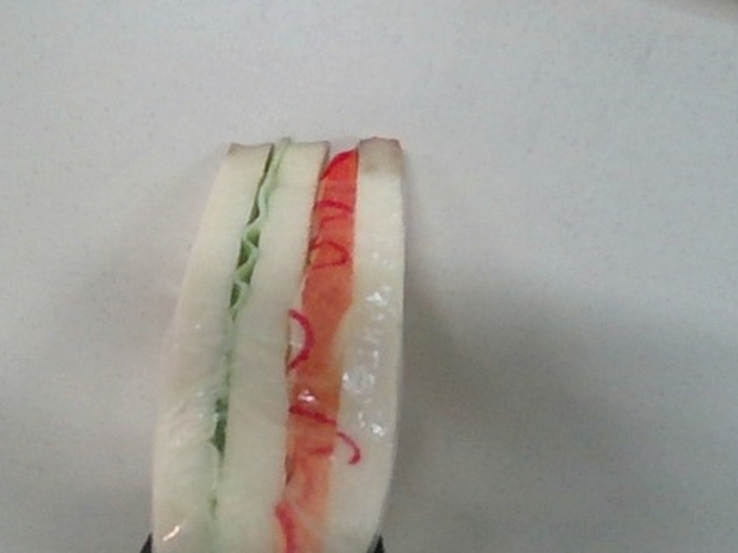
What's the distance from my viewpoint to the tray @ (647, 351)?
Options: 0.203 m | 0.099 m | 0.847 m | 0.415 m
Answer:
0.203 m
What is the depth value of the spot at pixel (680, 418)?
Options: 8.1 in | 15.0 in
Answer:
8.1 in
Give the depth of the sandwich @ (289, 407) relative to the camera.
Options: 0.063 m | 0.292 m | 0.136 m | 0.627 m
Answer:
0.136 m
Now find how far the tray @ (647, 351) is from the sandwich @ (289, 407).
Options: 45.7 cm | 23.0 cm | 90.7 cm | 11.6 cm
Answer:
11.6 cm
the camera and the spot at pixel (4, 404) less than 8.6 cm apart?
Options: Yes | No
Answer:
No
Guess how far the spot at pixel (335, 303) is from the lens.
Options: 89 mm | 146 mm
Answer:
146 mm
